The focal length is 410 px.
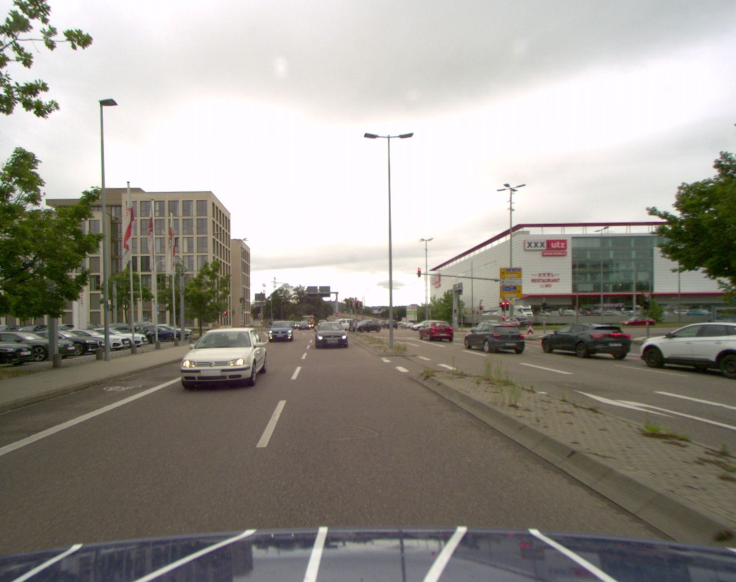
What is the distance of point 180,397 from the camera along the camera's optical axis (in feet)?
29.2

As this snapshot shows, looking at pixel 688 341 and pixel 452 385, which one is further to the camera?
pixel 688 341

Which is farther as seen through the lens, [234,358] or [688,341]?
[688,341]

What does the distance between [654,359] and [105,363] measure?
1999 centimetres

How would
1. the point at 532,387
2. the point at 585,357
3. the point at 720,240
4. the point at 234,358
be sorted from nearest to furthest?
the point at 234,358, the point at 532,387, the point at 585,357, the point at 720,240

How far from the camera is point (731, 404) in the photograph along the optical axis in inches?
352

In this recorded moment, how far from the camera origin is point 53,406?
26.7 ft

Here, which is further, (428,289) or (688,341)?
(428,289)

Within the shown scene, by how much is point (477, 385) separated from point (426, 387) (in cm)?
112

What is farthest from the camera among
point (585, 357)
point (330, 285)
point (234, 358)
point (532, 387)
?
point (330, 285)

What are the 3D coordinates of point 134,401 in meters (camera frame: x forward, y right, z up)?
(8.42, -5.21, -2.45)

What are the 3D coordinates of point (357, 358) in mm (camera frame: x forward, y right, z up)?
(17206, -568, -2879)

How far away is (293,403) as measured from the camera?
810 centimetres

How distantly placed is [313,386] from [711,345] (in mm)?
11814

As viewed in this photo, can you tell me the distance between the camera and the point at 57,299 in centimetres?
1273

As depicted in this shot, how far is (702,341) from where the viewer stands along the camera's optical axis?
13544 millimetres

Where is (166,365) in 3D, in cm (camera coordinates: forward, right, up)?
(1512, -802, -290)

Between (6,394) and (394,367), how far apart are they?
1062cm

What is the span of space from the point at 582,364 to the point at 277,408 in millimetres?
13357

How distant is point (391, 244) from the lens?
19.8 metres

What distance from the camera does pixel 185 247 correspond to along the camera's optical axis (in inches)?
3001

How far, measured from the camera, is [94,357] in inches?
722

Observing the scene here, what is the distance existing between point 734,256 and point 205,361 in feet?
105
